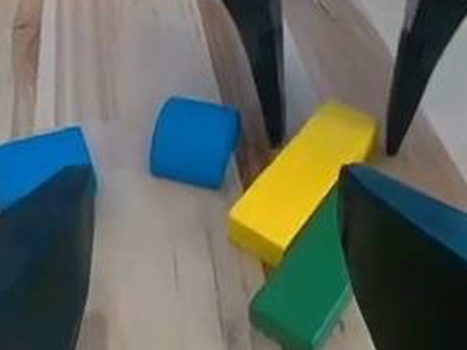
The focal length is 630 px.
Using only one horizontal arrow key, which one, right or left, walks a crosshair from the blue cube at (26, 159) onto the yellow bar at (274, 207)?
A) right
B) left
A)
Suppose the yellow bar and the blue cube at (26, 159) swapped spots. In the image, which side of the blue cube at (26, 159) would the yellow bar then be on: left or right?
A) left
B) right
A)
